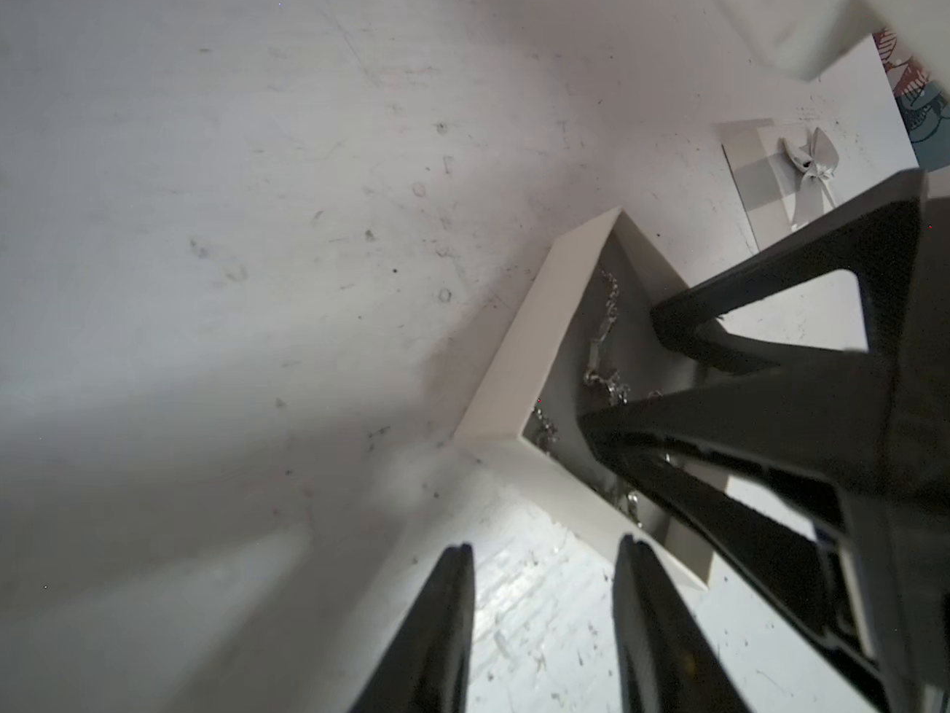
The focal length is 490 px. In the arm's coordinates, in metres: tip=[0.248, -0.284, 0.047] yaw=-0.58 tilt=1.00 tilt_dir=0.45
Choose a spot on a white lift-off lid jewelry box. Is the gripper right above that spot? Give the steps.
White lift-off lid jewelry box: at (511, 388)
Spot straight below the gripper: (455, 543)
Offset right in the image ≈ 0.004 m
Offset up in the image ≈ 0.034 m
Image right, in the arm's axes = (cos(yaw), sin(yaw)) = (cos(-0.58), sin(-0.58)) = (0.836, -0.548)
Image up, in the arm's axes = (-sin(yaw), cos(yaw)) = (0.548, 0.836)
Move = offset right · image right + offset up · image up = 0.004 · (0.836, -0.548) + 0.034 · (0.548, 0.836) = (0.022, 0.026) m
New position = tip + move = (0.248, -0.284) + (0.022, 0.026) = (0.270, -0.258) m
Length of the move = √(0.022² + 0.026²) = 0.034 m
Lined up (within 0.02 m)? 0.034 ≥ 0.02, so no
